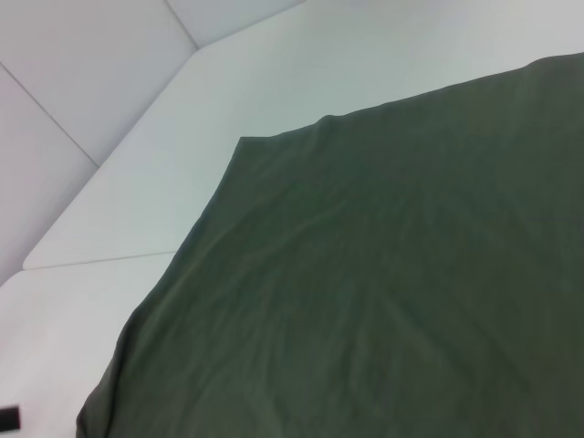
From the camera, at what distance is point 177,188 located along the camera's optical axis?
72.0 cm

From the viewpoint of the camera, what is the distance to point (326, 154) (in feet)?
1.851

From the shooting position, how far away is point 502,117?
45.7 cm

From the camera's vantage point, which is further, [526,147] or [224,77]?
[224,77]

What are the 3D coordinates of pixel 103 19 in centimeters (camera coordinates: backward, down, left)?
(-96.6, -35.2, 33.5)

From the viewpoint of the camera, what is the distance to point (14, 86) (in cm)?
84.6

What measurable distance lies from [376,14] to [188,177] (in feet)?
1.140

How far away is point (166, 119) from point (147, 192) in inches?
9.19

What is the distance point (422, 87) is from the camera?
0.566m

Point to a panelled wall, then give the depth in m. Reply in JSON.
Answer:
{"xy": [82, 82], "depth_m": 0.936}

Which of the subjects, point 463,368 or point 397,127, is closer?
point 463,368

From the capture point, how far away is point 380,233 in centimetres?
43.6

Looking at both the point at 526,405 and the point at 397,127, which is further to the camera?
the point at 397,127

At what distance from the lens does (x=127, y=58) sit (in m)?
1.007

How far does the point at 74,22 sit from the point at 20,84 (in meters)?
0.148

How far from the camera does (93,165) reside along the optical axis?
0.958m

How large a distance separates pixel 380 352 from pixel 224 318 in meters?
0.159

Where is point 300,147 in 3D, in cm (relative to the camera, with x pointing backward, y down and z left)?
(-60.2, -8.3, -0.3)
